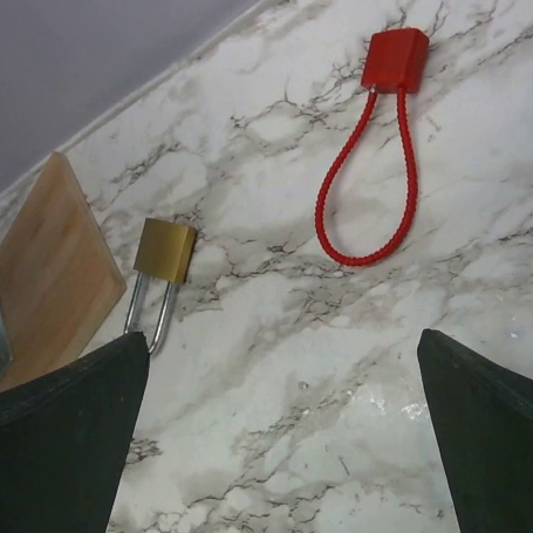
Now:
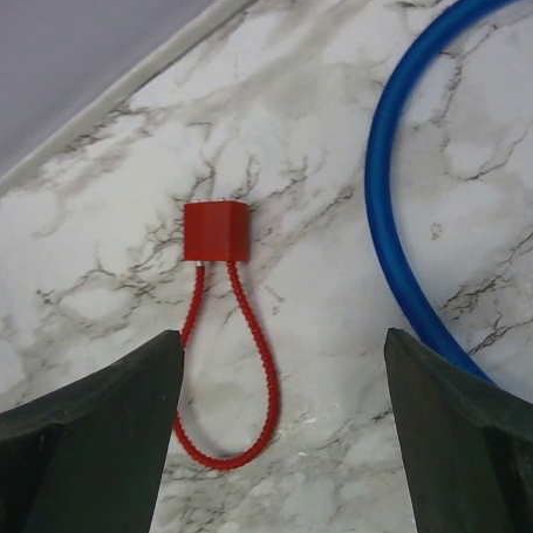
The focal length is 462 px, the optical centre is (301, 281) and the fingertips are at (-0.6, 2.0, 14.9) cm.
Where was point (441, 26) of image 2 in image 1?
out of view
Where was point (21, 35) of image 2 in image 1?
out of view
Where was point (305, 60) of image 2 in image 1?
out of view
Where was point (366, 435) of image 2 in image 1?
[488, 253]
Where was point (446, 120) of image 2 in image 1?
out of view
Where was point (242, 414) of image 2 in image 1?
[376, 225]
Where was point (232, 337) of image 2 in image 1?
[385, 160]
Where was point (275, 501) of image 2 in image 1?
[387, 303]
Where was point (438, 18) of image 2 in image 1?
out of view
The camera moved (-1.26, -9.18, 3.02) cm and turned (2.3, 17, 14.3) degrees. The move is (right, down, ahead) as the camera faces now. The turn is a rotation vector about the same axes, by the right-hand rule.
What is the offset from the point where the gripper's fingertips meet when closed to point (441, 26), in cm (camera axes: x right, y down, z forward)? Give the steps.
Same point in image 1: out of view, so can't triangulate
Estimated depth ≈ 21.4 cm
Right of the camera ≈ 6.5 cm
Down from the camera ≈ -12.0 cm
Offset = (right, down, depth) − fingertips = (6.5, -12.0, 21.4) − (-0.6, 2.0, 14.9) = (7.1, -14.0, 6.5) cm
Between the fingers? no
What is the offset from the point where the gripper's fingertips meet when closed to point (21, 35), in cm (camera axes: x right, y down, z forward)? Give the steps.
Same point in image 1: out of view, so can't triangulate
Estimated depth ≈ 25.2 cm
Right of the camera ≈ -15.5 cm
Down from the camera ≈ -13.6 cm
Offset = (right, down, depth) − fingertips = (-15.5, -13.6, 25.2) − (-0.6, 2.0, 14.9) = (-14.9, -15.6, 10.3) cm
Between the fingers? no
